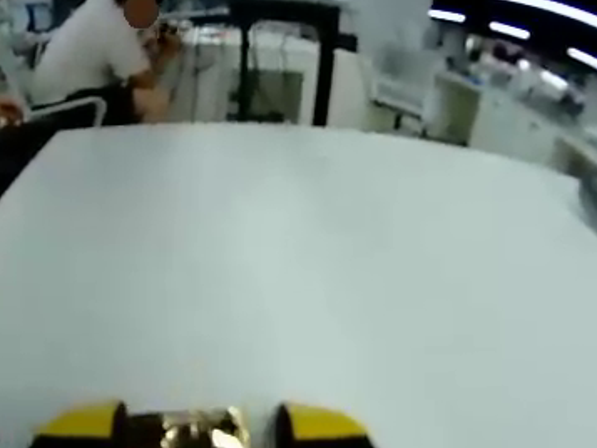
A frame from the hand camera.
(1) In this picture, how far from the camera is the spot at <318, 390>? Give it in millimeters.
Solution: The estimated depth of the spot at <318, 390> from the camera is 135 millimeters.
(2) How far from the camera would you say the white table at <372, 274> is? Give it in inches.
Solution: Measured from the camera, the white table at <372, 274> is 8.2 inches away.
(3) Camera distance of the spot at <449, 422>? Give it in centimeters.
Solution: The depth of the spot at <449, 422> is 13.3 centimeters.
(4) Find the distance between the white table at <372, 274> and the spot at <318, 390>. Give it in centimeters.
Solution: The distance from the white table at <372, 274> to the spot at <318, 390> is 9.0 centimeters.
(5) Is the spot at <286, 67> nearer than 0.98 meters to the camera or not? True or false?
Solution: false
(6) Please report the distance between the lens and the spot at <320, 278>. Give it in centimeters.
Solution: The estimated depth of the spot at <320, 278> from the camera is 19.7 centimeters.
